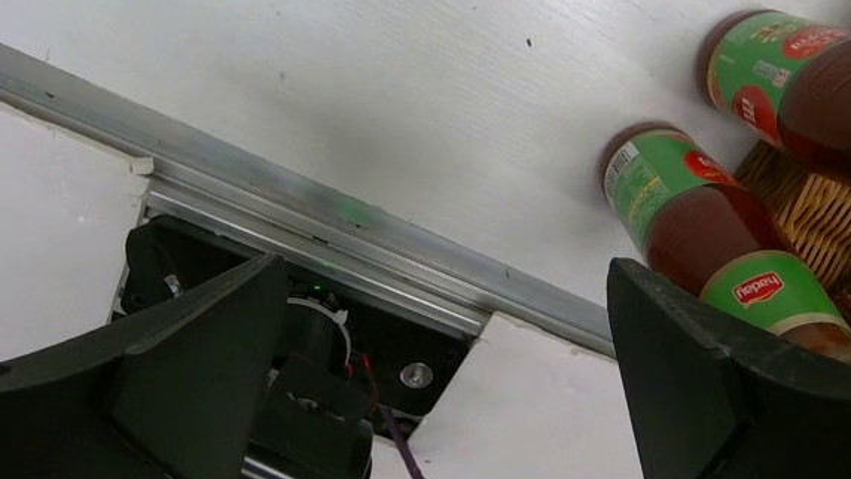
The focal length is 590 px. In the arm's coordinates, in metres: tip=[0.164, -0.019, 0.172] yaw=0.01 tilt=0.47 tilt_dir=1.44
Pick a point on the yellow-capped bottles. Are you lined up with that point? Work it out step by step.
Yellow-capped bottles: at (699, 214)
Where the gripper would land: (434, 107)
Error right in the image ≈ 0.100 m
Error up in the image ≈ -0.018 m
Image right, in the arm's axes = (cos(yaw), sin(yaw)) = (cos(0.01), sin(0.01)) = (1.000, 0.010)
Image up, in the arm's axes = (-sin(yaw), cos(yaw)) = (-0.010, 1.000)
Move = error right × image right + error up × image up = 0.100 × (1.000, 0.010) + (-0.018) × (-0.010, 1.000) = (0.100, -0.017) m
New position = tip + move = (0.164, -0.019) + (0.100, -0.017) = (0.264, -0.036) m
Distance to move = √(0.100² + (-0.017)²) = 0.101 m
Lined up (within 0.02 m)? 0.101 ≥ 0.02, so no
